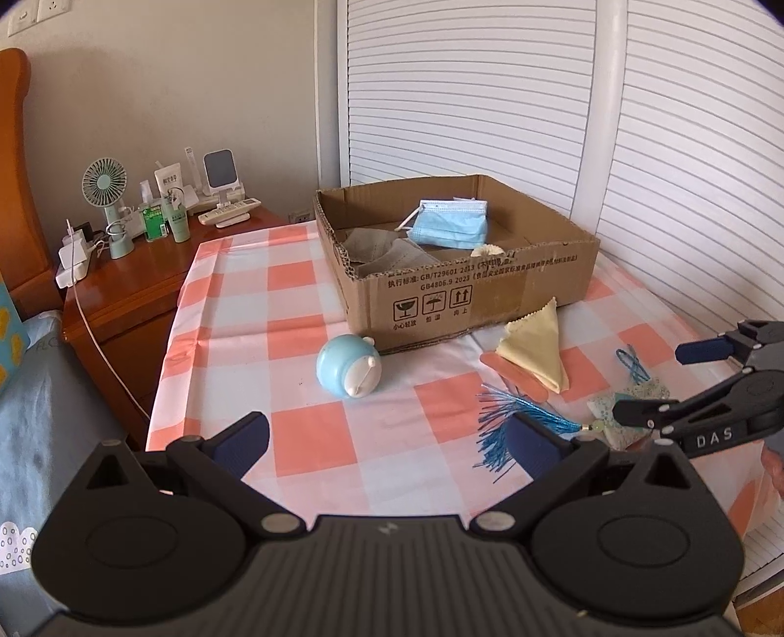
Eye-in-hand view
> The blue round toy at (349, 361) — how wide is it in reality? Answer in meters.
0.046 meters.
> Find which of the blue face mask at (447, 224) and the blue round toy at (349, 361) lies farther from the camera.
The blue face mask.
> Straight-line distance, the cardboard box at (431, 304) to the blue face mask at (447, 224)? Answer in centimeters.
16.4 centimeters.
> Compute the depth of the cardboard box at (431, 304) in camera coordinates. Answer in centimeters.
28.9 centimeters.
